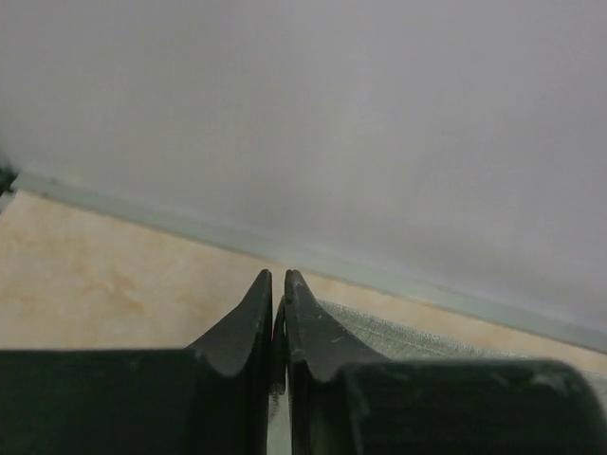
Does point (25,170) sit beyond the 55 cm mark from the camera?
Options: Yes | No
No
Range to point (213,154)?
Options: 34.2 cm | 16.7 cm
34.2 cm
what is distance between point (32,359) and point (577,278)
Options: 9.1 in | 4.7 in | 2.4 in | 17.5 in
17.5 in
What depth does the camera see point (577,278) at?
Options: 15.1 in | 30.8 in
15.1 in
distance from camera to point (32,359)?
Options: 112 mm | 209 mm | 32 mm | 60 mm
32 mm
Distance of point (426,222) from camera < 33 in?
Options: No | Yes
Yes
